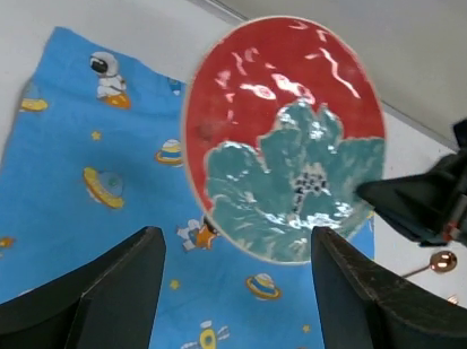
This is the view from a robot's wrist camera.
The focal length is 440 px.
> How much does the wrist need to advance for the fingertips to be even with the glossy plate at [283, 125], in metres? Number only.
0.212
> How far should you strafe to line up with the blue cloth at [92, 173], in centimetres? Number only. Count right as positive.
-17.4
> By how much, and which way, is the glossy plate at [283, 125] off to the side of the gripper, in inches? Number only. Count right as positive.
+1.4
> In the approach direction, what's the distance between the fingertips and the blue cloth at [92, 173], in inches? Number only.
9.6
